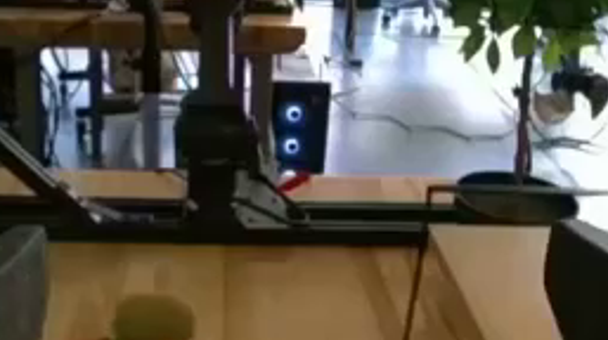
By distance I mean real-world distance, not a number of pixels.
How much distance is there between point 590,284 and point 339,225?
2.527ft

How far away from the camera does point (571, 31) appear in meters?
0.628

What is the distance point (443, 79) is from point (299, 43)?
248.8cm

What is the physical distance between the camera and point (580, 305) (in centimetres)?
10.3

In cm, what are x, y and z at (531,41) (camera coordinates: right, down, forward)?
(18.4, -10.6, 63.9)

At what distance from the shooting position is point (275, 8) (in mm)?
1819

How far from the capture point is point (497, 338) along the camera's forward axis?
0.474m

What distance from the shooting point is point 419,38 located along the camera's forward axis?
4667mm

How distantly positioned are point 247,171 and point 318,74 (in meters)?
1.851

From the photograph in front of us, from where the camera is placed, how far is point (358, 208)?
0.911m

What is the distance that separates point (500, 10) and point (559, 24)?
0.047 m

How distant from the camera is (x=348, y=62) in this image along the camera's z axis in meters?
4.222

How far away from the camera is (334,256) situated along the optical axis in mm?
838

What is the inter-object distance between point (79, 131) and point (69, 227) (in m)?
2.190

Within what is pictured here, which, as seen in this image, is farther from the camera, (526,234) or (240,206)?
(240,206)

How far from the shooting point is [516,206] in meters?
0.771

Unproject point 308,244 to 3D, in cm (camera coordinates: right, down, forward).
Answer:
(0.3, 8.1, 85.4)

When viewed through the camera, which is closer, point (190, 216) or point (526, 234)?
point (526, 234)

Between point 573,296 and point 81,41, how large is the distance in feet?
5.794

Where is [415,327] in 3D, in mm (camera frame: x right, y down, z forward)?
(101, 145, 729)
